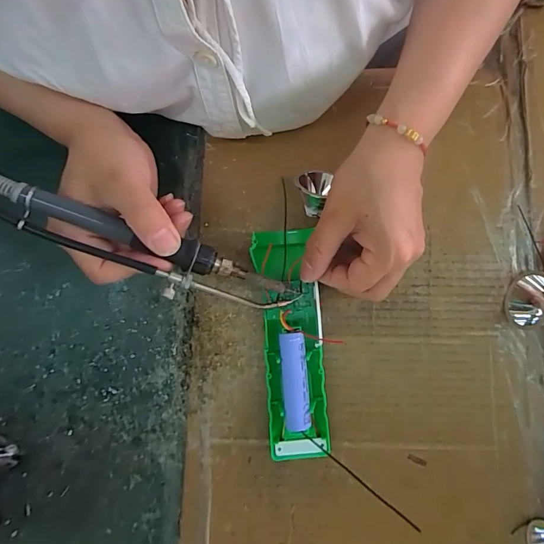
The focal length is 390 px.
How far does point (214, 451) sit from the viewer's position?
1.033ft

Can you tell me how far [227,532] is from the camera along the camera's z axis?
1.023ft

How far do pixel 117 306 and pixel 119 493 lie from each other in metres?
0.132

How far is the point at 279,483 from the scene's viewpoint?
31.1 centimetres

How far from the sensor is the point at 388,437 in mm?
304

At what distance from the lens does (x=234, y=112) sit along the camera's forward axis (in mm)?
261

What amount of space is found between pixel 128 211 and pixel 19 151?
0.172 metres

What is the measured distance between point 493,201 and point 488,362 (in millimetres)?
126

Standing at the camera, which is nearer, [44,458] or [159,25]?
[159,25]

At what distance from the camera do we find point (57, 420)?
330 mm

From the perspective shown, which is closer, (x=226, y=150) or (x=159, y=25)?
(x=159, y=25)

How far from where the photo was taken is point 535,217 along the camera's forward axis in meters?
0.284

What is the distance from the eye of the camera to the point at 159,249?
243 millimetres

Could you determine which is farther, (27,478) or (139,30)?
(27,478)

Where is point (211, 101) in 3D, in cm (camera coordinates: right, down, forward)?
(-4.1, -11.7, 25.3)

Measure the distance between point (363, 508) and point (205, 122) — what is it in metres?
0.300

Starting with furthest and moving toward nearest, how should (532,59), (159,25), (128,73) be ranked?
1. (532,59)
2. (128,73)
3. (159,25)

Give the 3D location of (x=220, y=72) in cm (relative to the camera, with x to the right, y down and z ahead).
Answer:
(-3.1, -12.5, 22.9)

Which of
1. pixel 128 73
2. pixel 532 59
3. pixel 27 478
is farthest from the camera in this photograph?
pixel 27 478

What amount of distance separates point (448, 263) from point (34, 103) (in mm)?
321

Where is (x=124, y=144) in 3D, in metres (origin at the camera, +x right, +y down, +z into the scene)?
(-0.095, -0.086, 0.254)

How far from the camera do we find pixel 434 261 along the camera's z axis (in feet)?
0.990

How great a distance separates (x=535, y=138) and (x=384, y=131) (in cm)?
15.3
